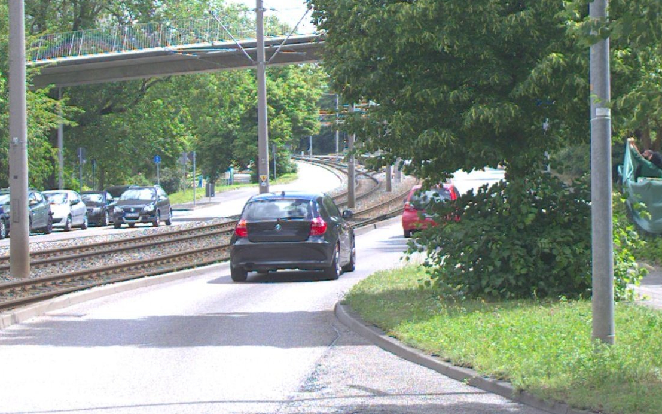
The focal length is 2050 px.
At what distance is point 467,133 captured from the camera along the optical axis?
21.9 m

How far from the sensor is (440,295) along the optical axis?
23.4 m

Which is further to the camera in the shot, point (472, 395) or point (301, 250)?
point (301, 250)

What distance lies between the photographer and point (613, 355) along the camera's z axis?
15.1 metres

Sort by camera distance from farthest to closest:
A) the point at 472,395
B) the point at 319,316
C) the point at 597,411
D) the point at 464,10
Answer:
the point at 319,316
the point at 464,10
the point at 472,395
the point at 597,411

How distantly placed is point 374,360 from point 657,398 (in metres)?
5.06

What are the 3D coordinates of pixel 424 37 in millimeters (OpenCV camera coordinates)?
(963, -1735, 21236)

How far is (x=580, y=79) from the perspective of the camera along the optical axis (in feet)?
69.9

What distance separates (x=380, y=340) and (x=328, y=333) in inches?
46.7

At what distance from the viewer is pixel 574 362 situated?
594 inches

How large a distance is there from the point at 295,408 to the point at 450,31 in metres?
7.92

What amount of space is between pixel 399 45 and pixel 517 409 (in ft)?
26.6

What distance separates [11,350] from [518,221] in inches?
229

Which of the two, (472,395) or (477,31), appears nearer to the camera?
(472,395)

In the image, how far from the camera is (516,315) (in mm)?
20159

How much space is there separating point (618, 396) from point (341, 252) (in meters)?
18.0

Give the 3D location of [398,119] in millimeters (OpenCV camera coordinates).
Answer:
(730, -939, 22275)

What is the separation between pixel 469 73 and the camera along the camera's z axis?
72.1 feet

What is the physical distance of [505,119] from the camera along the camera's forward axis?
70.5 ft

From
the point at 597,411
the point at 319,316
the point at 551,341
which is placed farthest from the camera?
the point at 319,316

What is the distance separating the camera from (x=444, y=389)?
15838 millimetres

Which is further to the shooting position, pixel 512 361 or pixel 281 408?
pixel 512 361

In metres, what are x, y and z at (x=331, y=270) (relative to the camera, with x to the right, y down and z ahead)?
(0.00, 0.99, 32.11)
